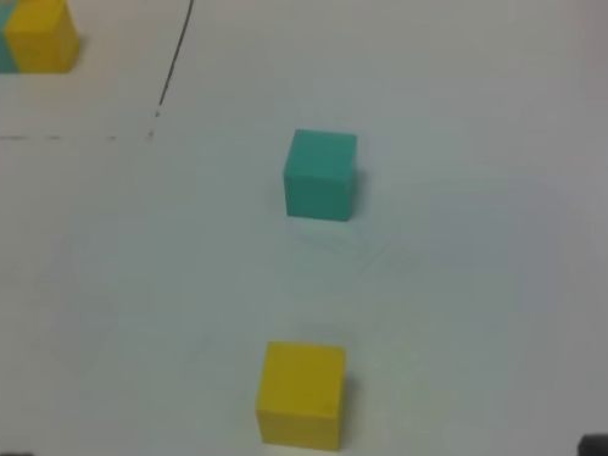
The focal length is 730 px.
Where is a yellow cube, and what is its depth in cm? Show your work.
Pixel: (301, 393)
Edge pixels: (297, 446), (302, 344)
Size in pixels = sqrt((302 - 297)**2 + (446 - 344)**2) = 102 px
Physical size ~ 4.7 cm
Distance = focal length * physical size / size in pixels = 730 * 4.7 / 102 = 33.6 cm
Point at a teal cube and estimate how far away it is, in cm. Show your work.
Pixel: (322, 174)
Edge pixels: (316, 218), (324, 132)
Size in pixels = sqrt((324 - 316)**2 + (218 - 132)**2) = 86 px
Physical size ~ 4.9 cm
Distance = focal length * physical size / size in pixels = 730 * 4.9 / 86 = 41.6 cm
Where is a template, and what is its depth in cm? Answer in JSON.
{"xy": [16, 34], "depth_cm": 50.7}
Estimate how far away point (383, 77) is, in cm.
51.1
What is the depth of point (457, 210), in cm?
42.9
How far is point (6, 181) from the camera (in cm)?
47.4
